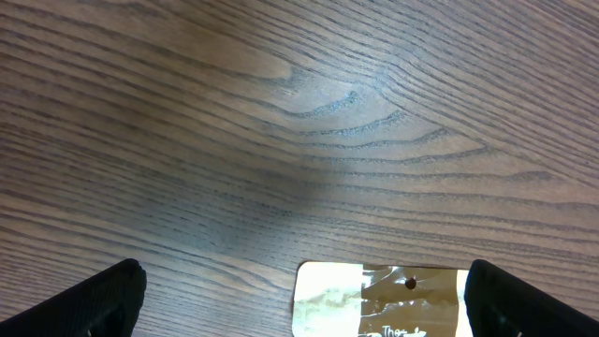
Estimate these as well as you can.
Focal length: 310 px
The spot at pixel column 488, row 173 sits 20.0 cm from the camera.
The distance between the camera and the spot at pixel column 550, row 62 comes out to 18.5 cm.
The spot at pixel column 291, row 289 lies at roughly 20.6 cm from the camera.
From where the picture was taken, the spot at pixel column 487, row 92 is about 18.5 cm away.
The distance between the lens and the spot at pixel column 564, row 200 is 21.2 cm.
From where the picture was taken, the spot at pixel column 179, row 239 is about 18.7 cm away.
